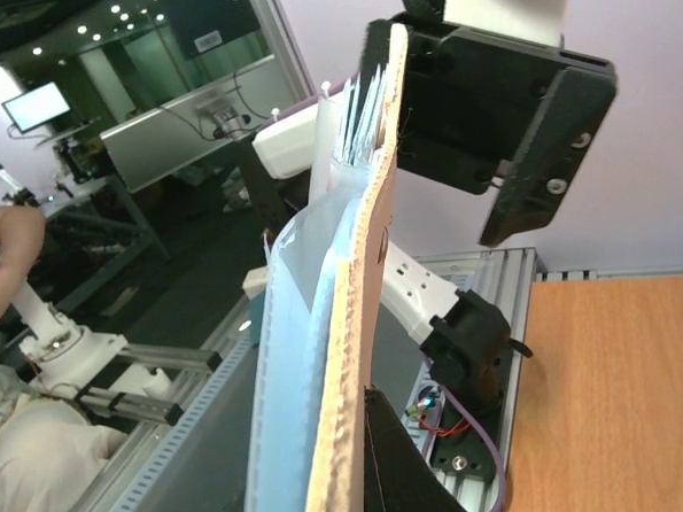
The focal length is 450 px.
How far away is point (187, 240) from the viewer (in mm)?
3779

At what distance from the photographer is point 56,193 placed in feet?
10.067

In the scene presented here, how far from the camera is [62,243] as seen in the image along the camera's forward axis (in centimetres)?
324.9

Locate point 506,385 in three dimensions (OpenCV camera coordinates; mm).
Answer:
(204, 159, 556)

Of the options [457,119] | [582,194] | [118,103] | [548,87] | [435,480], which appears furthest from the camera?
[118,103]

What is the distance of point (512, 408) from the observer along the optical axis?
20.93 inches

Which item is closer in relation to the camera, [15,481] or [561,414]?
[561,414]

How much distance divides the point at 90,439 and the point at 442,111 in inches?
29.54

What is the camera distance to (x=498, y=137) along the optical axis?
0.191m

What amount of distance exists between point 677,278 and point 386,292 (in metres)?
0.413

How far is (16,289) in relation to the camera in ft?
2.760

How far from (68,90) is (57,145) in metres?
0.747

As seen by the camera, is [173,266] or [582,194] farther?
[173,266]

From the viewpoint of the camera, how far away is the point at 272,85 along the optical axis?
870mm

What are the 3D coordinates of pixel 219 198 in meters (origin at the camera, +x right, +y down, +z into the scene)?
(-1.104, -0.527, 4.092)

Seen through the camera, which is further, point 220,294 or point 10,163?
point 10,163

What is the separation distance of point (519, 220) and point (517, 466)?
39.6cm

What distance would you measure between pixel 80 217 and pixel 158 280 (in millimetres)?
702

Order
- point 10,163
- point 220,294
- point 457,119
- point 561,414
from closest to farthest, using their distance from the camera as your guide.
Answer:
point 457,119
point 561,414
point 220,294
point 10,163

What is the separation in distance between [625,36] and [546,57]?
481 mm

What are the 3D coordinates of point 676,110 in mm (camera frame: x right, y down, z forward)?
(418, -181, 556)

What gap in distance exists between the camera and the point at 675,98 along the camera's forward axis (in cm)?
54.9

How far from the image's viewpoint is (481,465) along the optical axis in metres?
0.481
